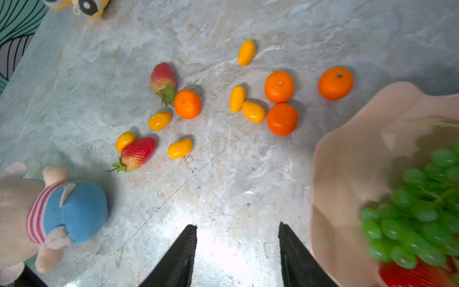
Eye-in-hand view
<question>In the camera image, with column numbers increasing rightward, does the strawberry at [417, 275] have a larger or smaller column number than the gripper?
A: larger
B: smaller</question>
<answer>A: larger</answer>
<question>Is the strawberry at [417, 275] less or more of a hazard to an arm working on the right side of the view than to one on the left?
A: more
B: less</question>
<answer>A: more</answer>
